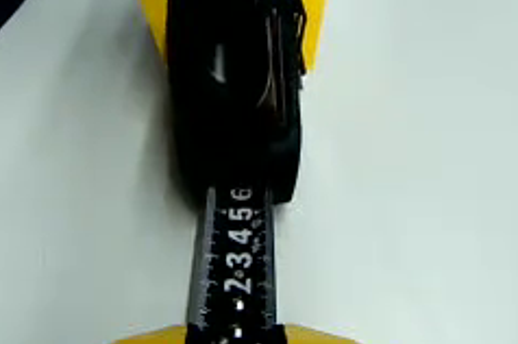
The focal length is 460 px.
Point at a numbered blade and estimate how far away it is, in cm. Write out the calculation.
Pixel: (229, 281)
Endpoints: (192, 276), (273, 276)
Apparent size = 273 - 192 = 81 px
Real size ≈ 2.4 cm
Distance = focal length * real size / apparent size = 460 * 2.4 / 81 = 13.6 cm
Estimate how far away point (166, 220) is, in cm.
17.8
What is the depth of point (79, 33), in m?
0.310
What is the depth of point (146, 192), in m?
0.191
